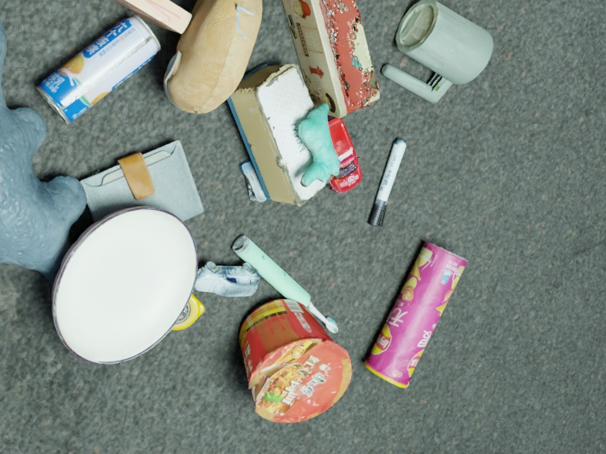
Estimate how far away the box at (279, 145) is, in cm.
88.2
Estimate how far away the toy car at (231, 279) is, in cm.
91.5
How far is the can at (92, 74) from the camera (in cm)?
77.8
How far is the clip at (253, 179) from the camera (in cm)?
91.5
